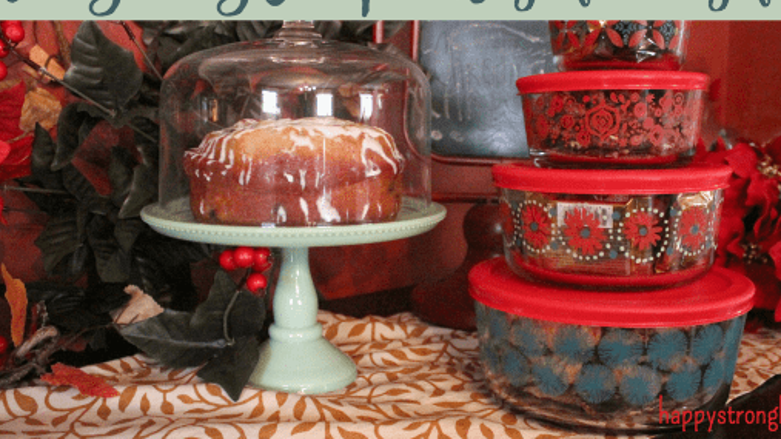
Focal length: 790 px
Straight-line distance, the red plastic lid near (613, 304) to the blue polka dot container near (609, 347): 30mm.
The scene depth at the red plastic lid near (613, 304) is 537mm.
The mint green cake stand near (294, 288) and the black and red patterned container near (612, 222) sit about 268mm from each other.
The camera is separated from the mint green cake stand by 665mm.
The blue polka dot container near (609, 347) has a depth from the camera of 539mm.
